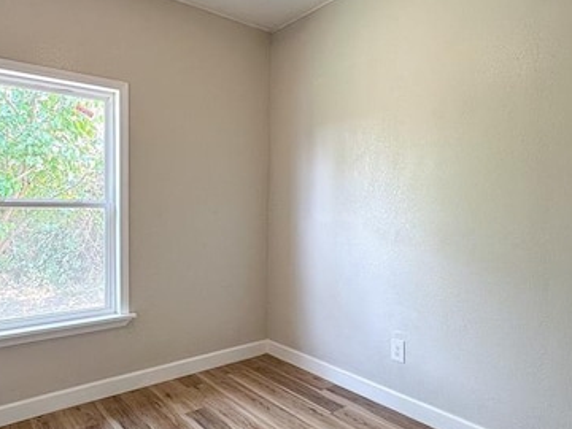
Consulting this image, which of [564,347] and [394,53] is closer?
[564,347]

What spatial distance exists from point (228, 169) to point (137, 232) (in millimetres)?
823

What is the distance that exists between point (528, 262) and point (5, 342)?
265 cm

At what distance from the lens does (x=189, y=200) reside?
9.44ft

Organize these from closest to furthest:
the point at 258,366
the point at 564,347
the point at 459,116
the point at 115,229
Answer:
the point at 564,347, the point at 459,116, the point at 115,229, the point at 258,366

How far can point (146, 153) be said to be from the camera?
267cm

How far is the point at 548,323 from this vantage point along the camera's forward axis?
5.98ft

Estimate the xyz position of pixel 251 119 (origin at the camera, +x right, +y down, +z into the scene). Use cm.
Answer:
(-27, -72, 321)

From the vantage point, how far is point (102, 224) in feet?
8.38

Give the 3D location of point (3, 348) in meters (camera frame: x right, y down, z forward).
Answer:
(-1.53, 0.73, 2.13)

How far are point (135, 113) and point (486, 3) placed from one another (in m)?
2.02

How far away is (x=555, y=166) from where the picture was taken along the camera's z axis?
6.00 feet

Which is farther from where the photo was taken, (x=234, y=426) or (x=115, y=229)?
(x=115, y=229)

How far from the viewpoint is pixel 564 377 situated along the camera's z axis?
1770 millimetres

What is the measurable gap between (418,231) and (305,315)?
1.11 m

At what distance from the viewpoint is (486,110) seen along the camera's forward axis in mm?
2044

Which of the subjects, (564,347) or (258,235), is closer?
(564,347)

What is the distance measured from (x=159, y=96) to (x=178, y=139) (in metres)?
0.30

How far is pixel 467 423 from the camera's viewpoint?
2.08 metres

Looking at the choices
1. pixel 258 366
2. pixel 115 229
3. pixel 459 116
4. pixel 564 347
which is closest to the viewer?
pixel 564 347

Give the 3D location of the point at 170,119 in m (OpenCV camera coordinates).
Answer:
(-0.78, -0.63, 2.78)

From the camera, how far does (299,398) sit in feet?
8.26

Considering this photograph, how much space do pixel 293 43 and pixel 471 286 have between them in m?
2.12
